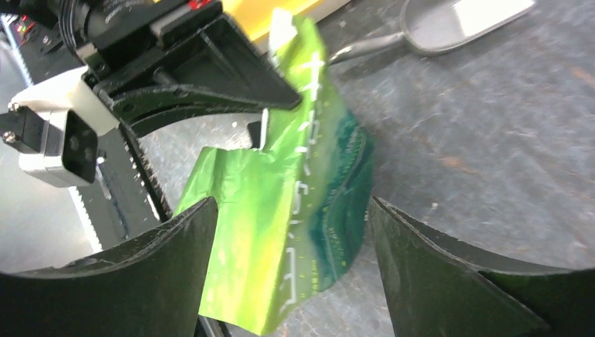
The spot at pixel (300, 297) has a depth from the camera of twenty-two centimetres.
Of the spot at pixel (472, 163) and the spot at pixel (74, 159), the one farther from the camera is the spot at pixel (472, 163).
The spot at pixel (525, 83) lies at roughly thirty-five centimetres from the camera.
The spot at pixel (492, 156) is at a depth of thirty-six centimetres.
